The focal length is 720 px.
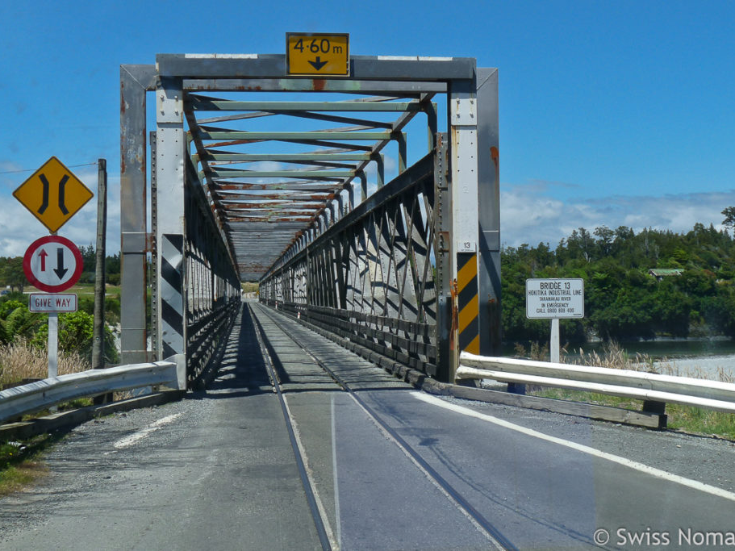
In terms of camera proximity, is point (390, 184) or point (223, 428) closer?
point (223, 428)

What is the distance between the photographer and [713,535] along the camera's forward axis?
4282 mm

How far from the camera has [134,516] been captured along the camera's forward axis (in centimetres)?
484

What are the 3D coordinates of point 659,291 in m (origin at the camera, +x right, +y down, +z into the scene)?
(21.91, 1.21, 54.45)

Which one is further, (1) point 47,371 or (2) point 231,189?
(2) point 231,189

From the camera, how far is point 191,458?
262 inches

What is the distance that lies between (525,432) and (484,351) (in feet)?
11.9

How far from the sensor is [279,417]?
898 cm

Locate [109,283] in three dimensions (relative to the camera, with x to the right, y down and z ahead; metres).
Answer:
(-22.60, 0.70, 62.96)

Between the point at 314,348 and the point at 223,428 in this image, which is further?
the point at 314,348

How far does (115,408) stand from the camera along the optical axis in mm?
9267

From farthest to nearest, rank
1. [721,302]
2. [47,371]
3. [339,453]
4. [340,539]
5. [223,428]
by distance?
[721,302]
[47,371]
[223,428]
[339,453]
[340,539]

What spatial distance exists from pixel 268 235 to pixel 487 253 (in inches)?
1309

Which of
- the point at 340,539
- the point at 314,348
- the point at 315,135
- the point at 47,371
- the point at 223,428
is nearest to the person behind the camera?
the point at 340,539

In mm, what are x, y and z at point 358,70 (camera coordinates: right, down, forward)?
(-136, -3124, 11007)

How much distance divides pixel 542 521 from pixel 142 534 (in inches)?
99.1

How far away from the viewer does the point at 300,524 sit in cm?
462

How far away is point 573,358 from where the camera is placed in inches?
619

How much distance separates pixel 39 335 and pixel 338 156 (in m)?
8.98

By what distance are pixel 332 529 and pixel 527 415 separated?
4892 mm

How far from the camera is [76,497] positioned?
5.36 m

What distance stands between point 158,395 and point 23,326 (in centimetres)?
944

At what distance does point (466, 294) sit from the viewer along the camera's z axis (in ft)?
36.2
